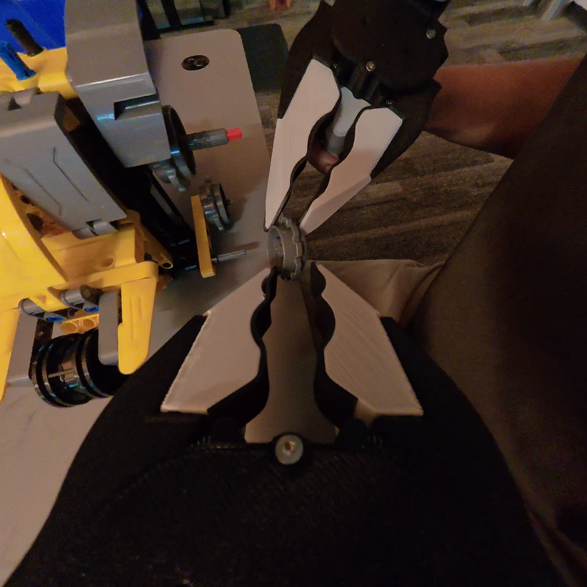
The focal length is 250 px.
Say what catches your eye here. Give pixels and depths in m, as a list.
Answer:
- thin black axle [235,254]: 0.167 m
- small grey toothed wheel [286,251]: 0.141 m

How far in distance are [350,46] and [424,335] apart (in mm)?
209

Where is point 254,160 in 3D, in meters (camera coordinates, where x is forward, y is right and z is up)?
(0.237, -0.038, 0.128)

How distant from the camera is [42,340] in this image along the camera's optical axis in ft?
0.337

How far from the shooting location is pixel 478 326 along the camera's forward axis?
15.4 centimetres

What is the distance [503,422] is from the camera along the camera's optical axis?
13.3 centimetres

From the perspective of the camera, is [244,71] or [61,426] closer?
[61,426]

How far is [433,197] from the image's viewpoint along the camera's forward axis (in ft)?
3.700

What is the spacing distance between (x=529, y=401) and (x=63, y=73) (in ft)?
0.774

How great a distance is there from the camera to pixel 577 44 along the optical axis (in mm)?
1546

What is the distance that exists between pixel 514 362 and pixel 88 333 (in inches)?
8.07

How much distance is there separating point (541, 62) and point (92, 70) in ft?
1.138

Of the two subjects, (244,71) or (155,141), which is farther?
(244,71)

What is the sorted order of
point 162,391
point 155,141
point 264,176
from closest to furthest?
1. point 162,391
2. point 155,141
3. point 264,176

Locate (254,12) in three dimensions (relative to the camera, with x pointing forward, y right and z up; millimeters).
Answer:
(1904, -301, 2176)

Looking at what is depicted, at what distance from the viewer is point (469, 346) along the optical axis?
0.158m

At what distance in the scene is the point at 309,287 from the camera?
0.191m

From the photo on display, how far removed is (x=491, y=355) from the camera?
5.67 inches
